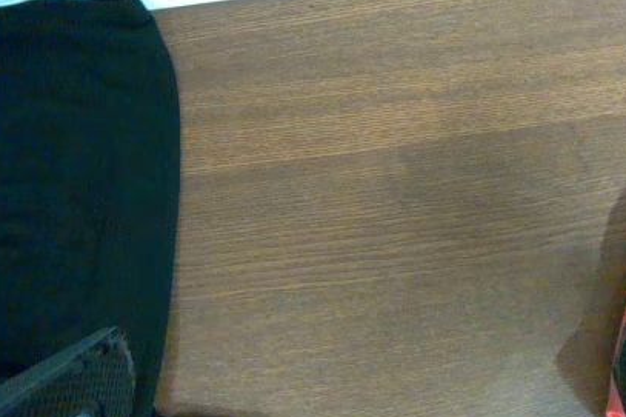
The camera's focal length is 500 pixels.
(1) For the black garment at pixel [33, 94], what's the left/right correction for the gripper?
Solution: 280 millimeters to the left.
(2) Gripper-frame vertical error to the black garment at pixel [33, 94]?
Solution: 46 millimeters down.
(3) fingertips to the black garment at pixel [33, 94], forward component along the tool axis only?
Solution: 317 millimeters.
